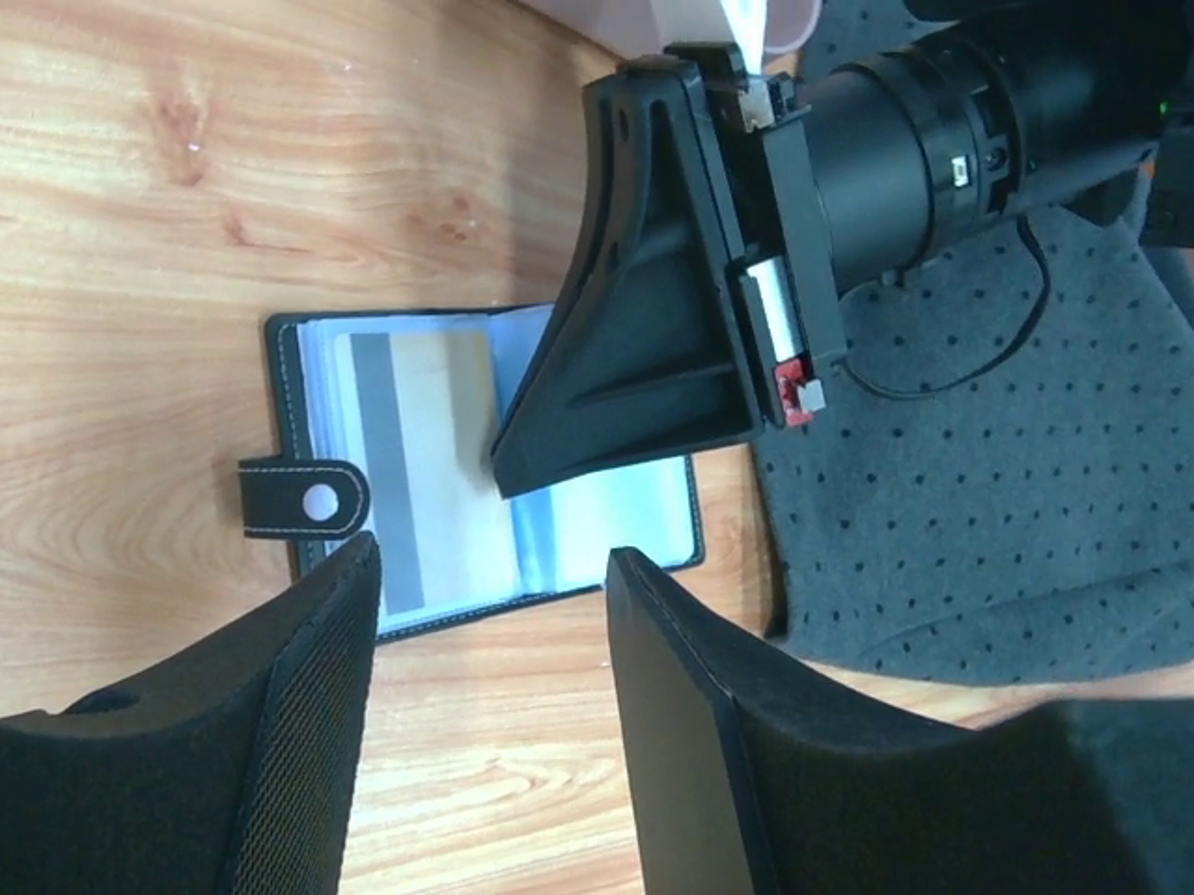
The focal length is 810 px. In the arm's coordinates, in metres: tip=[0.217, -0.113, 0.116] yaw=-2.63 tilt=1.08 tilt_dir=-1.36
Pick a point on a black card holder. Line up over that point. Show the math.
Black card holder: at (278, 480)
Going straight down, the gripper lands at: (319, 554)
Error right in the picture ≈ -0.020 m
Error up in the picture ≈ 0.019 m
Picture right, in the arm's axes = (cos(yaw), sin(yaw)) = (cos(-2.63), sin(-2.63)) = (-0.872, -0.490)
Picture up, in the arm's axes = (-sin(yaw), cos(yaw)) = (0.490, -0.872)
Move = error right · picture right + error up · picture up = -0.020 · (-0.872, -0.490) + 0.019 · (0.490, -0.872) = (0.027, -0.007) m
Target = tip + move = (0.217, -0.113) + (0.027, -0.007) = (0.244, -0.120) m
Length of the move = √(0.027² + (-0.007)²) = 0.028 m
Lined up to begin with (within 0.02 m)? 0.028 ≥ 0.02, so no
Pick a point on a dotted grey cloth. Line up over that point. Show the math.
Dotted grey cloth: at (1010, 517)
Going straight down, the gripper lands at: (319, 554)
Error right in the picture ≈ 0.314 m
Error up in the picture ≈ 0.022 m
Picture right, in the arm's axes = (cos(yaw), sin(yaw)) = (cos(-2.63), sin(-2.63)) = (-0.872, -0.490)
Picture up, in the arm's axes = (-sin(yaw), cos(yaw)) = (0.490, -0.872)
Move = error right · picture right + error up · picture up = 0.314 · (-0.872, -0.490) + 0.022 · (0.490, -0.872) = (-0.263, -0.173) m
Target = tip + move = (0.217, -0.113) + (-0.263, -0.173) = (-0.046, -0.286) m
Length of the move = √((-0.263)² + (-0.173)²) = 0.315 m
Lined up to begin with (within 0.02 m)? 0.315 ≥ 0.02, so no
